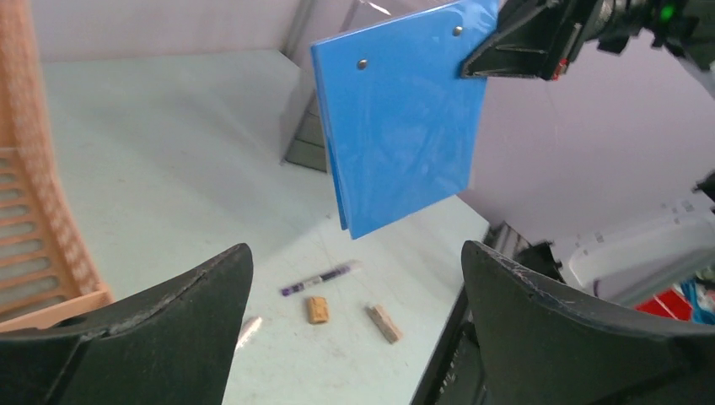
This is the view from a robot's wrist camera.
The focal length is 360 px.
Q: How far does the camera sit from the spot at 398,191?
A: approximately 380 millimetres
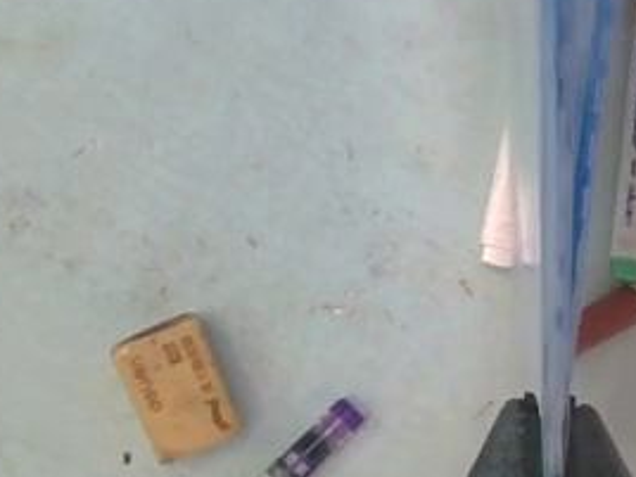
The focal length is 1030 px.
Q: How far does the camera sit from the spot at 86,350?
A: approximately 274 millimetres
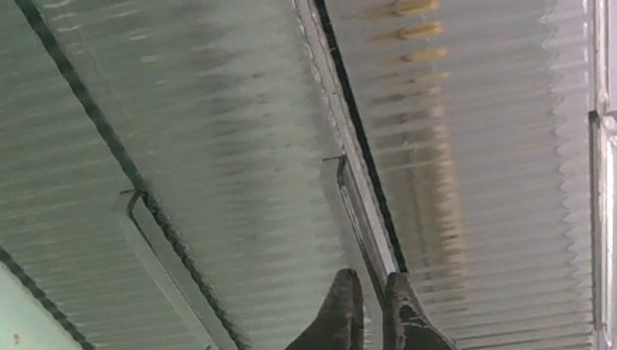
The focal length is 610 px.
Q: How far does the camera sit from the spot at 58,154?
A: approximately 144 millimetres
